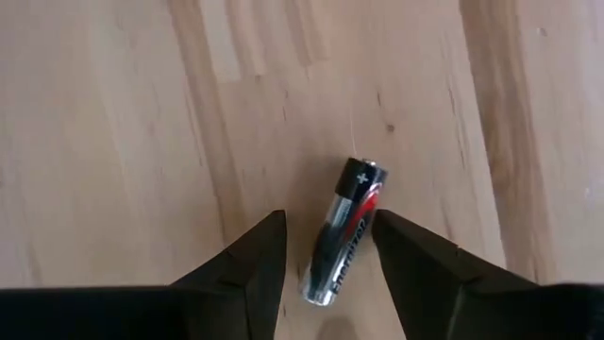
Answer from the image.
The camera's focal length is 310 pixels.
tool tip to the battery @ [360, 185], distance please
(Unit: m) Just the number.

0.025

